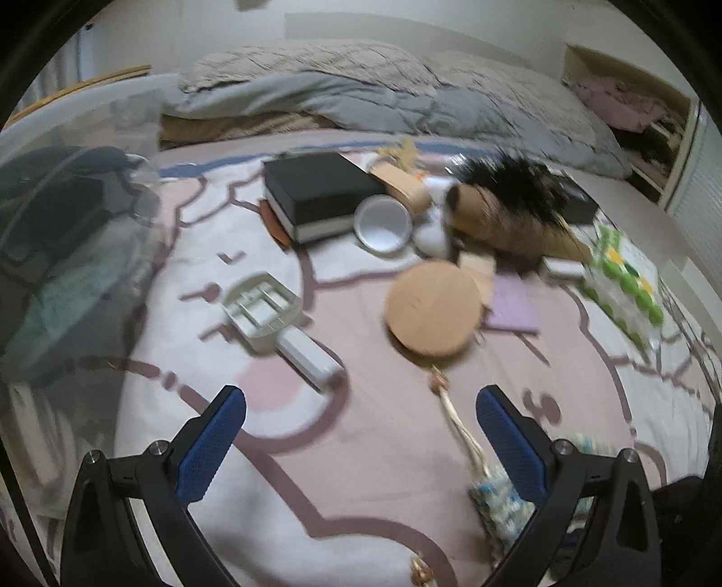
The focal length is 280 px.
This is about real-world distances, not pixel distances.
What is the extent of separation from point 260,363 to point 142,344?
11.3 centimetres

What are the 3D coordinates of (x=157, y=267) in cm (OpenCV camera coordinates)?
(-21.8, -4.5, 24.1)

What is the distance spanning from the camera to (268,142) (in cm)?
50.9

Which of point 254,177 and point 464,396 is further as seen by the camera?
point 254,177

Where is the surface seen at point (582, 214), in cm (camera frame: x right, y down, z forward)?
(36.6, -15.5, 32.2)

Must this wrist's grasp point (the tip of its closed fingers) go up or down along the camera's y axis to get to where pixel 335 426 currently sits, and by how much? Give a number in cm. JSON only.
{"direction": "down", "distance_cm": 3.3}

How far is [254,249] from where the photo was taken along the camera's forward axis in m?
0.257

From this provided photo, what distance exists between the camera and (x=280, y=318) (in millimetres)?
182

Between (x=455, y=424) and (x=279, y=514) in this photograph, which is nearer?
(x=279, y=514)

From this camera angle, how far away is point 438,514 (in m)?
0.114

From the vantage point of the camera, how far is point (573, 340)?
0.192 meters

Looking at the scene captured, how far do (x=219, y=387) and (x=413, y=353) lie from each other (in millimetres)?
132

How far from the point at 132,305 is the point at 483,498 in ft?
0.987

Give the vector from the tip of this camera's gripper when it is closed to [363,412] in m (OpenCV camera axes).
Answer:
(0.003, 0.026, 0.025)

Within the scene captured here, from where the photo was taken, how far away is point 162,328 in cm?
18.9

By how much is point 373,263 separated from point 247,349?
12.9 centimetres

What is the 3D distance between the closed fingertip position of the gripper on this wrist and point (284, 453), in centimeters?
6.2

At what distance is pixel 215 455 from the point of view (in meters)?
0.078

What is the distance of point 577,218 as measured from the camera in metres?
0.328

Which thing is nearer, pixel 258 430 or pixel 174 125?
pixel 258 430

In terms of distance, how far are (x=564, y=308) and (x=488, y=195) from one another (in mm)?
132

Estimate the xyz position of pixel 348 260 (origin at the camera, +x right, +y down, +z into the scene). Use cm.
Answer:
(-0.9, -4.3, 24.2)

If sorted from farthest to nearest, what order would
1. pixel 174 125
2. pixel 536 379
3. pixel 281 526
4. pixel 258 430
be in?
pixel 174 125 → pixel 536 379 → pixel 258 430 → pixel 281 526

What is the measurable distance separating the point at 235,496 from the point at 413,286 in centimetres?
17.5

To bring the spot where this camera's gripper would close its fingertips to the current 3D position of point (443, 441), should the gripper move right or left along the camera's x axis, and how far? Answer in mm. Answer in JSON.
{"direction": "right", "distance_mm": 50}

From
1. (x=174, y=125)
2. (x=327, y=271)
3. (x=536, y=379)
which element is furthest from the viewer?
(x=174, y=125)

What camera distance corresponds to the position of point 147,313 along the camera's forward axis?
20.0 cm
